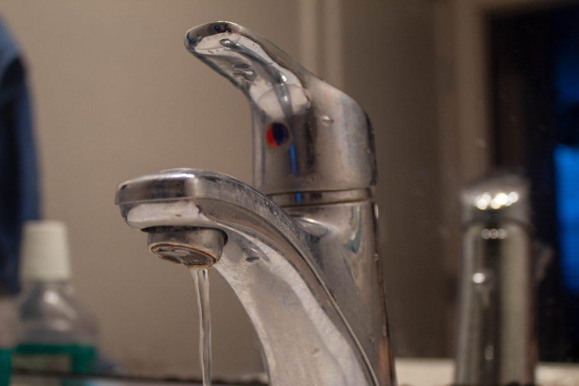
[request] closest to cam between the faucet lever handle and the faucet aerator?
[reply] faucet aerator
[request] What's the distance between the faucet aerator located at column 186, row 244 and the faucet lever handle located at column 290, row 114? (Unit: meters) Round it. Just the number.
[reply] 0.08
